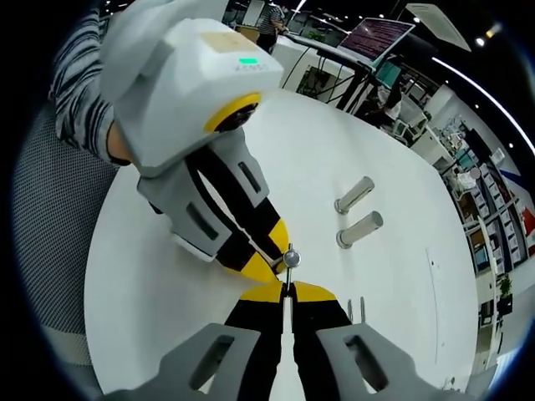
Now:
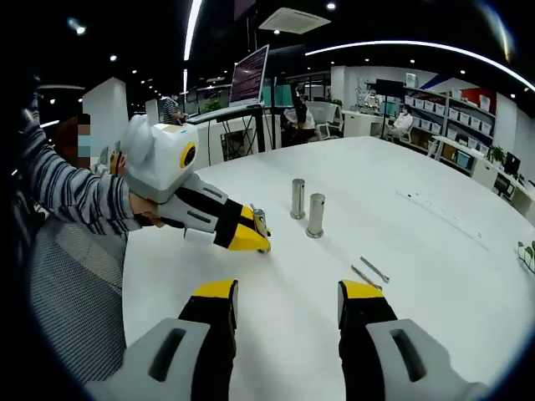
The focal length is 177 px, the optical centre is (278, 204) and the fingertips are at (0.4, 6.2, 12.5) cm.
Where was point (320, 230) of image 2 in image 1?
[350, 243]
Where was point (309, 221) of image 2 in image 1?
[349, 229]
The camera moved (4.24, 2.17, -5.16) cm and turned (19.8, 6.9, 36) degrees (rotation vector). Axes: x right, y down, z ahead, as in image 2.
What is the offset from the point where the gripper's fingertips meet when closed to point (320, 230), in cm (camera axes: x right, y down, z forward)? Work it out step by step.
In image 1: (350, 243)
Lens distortion: too large to triangulate
Estimated depth ≈ 25.4 cm
Right of the camera ≈ 6.2 cm
Down from the camera ≈ 3.8 cm
From the fingertips = (right, down, depth) - fingertips = (6.2, 3.8, 25.4) - (0.4, 6.2, 12.5) = (5.8, -2.4, 12.9) cm
Between the fingers? no
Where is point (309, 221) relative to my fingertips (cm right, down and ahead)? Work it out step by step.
In image 1: (349, 229)
Lens distortion: too large to triangulate
Estimated depth ≈ 25.2 cm
Right of the camera = (x - centre x) × depth / focal length = (309 - 278) × 25.2 / 177 = 4.4 cm
Down from the camera = (y - centre y) × depth / focal length = (221 - 204) × 25.2 / 177 = 2.4 cm
From the fingertips = (right, down, depth) - fingertips = (4.4, 2.4, 25.2) - (0.4, 6.2, 12.5) = (4.0, -3.8, 12.7) cm
Between the fingers? no
